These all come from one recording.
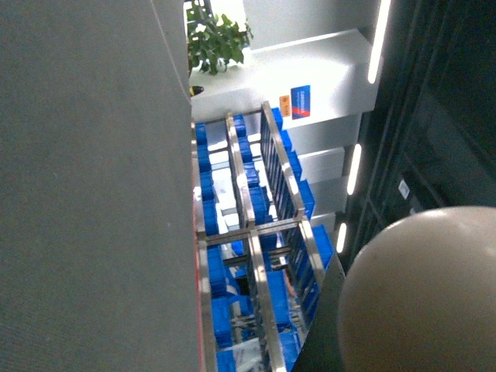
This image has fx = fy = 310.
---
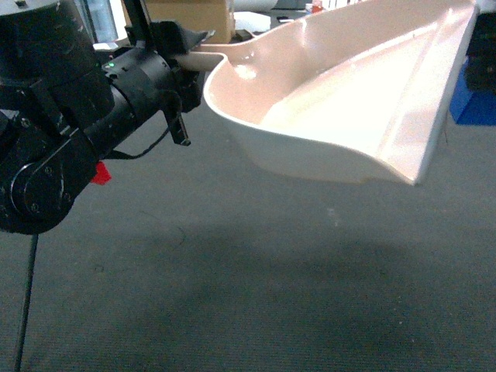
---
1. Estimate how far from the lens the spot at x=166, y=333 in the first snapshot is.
21.8 inches.
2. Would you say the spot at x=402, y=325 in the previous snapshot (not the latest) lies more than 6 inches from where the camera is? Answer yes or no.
No.
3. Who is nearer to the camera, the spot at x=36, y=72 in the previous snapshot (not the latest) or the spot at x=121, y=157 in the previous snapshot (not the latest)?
The spot at x=36, y=72 in the previous snapshot (not the latest).
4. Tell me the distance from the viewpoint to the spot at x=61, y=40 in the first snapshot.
14.1 inches.
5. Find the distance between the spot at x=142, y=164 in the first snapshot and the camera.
23.8 inches.
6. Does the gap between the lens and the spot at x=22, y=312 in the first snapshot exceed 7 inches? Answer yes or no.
Yes.
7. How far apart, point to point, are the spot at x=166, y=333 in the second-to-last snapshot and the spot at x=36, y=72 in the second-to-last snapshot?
17.6 inches.
